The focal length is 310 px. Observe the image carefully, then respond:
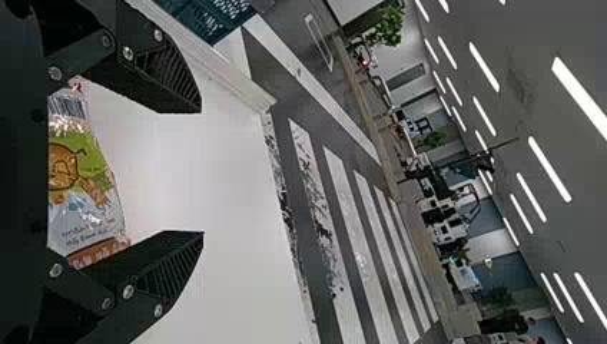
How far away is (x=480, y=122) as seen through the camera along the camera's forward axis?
909.4cm

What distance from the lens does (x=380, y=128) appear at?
747.2 cm

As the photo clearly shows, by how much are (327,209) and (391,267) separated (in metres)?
1.746

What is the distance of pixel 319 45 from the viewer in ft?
19.948

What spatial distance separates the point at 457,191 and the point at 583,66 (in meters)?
7.883

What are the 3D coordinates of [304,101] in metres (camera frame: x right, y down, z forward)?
(-0.049, -0.816, 3.650)

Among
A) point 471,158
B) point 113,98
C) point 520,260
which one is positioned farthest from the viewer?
point 520,260

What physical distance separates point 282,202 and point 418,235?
5471 mm

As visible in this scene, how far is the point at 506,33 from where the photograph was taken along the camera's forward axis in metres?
4.785

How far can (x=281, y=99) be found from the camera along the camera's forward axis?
9.871ft

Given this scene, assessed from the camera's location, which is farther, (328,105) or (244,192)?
(328,105)

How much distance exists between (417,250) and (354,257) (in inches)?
147.16

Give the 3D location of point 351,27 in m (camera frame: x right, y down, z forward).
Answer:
(1.336, -4.429, 9.616)

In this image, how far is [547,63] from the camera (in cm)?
391.8

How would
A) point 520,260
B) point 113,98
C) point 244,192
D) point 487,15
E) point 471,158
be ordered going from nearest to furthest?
point 113,98 < point 244,192 < point 487,15 < point 471,158 < point 520,260

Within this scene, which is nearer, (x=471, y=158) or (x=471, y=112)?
(x=471, y=158)

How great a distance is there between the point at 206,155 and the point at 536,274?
14095 mm

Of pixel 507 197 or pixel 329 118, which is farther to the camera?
pixel 507 197

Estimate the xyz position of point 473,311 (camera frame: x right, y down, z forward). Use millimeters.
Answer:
(3662, 3138, 6857)

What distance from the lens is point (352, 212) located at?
354.7cm

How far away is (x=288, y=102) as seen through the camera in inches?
123.44

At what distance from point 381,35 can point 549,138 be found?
532.7 cm

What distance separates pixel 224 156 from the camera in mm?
485
